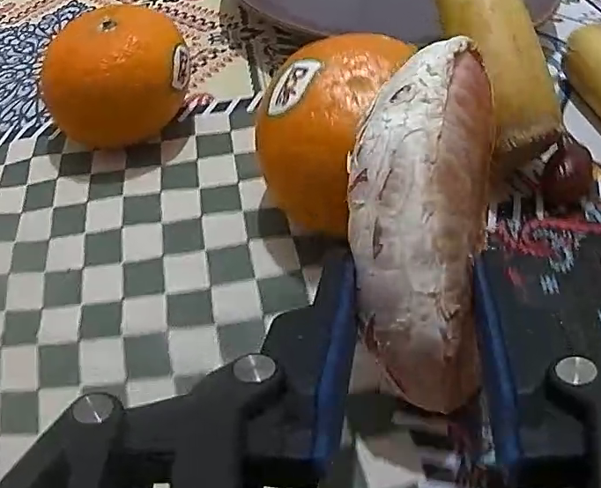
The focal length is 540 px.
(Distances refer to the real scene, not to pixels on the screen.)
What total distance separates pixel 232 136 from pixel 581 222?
14.2cm

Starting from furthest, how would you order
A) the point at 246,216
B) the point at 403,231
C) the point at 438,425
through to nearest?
the point at 246,216 > the point at 438,425 > the point at 403,231

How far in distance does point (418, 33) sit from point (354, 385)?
18.2 cm

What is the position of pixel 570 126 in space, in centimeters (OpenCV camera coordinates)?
(12.0, -5.0, 21.7)

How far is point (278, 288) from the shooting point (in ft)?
0.566

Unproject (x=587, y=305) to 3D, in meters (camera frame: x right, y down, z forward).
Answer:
(0.092, 0.023, 0.159)

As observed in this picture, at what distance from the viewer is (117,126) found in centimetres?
19.6

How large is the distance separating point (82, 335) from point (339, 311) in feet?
0.334

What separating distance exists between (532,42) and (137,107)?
151 mm

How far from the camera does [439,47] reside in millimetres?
124

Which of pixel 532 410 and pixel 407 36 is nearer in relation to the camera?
pixel 532 410

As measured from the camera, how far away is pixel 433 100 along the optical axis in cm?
11.8

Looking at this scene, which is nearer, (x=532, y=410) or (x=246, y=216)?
(x=532, y=410)

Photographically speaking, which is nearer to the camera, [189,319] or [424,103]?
[424,103]

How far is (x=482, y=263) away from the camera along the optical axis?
0.106 m

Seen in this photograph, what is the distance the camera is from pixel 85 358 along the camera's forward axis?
15.8 cm

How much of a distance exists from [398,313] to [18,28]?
308mm

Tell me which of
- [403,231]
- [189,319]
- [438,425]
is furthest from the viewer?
[189,319]

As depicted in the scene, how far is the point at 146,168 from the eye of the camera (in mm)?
209

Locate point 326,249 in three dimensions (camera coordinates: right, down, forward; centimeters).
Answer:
(0.9, 0.2, 18.1)

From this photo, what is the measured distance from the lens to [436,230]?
0.106 m

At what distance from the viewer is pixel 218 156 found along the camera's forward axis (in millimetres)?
213
